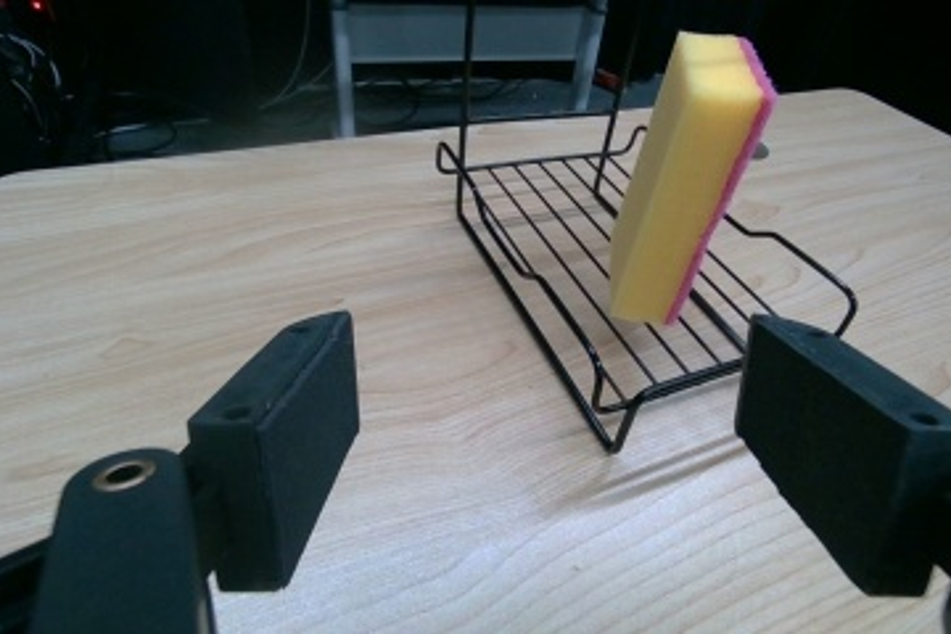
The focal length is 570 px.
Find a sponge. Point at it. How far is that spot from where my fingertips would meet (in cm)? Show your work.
Where the fingertips would meet: pixel (546, 350), depth ≈ 11.2 cm
Sponge: pixel (717, 99), depth ≈ 19.4 cm
Forward = object depth - fingertip depth = 19.4 - 11.2 = 8.2 cm
Right of the fingertips ≈ 6.6 cm
Down from the fingertips ≈ -8.1 cm
Distance = √(forward² + right² + down²) = √(8.2² + 6.6² + (-8.1)²) = 13.3 cm
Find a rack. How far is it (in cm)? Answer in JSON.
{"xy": [537, 204], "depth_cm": 39.3}
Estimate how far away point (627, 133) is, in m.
0.488
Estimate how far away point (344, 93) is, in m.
1.459
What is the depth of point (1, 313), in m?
0.271
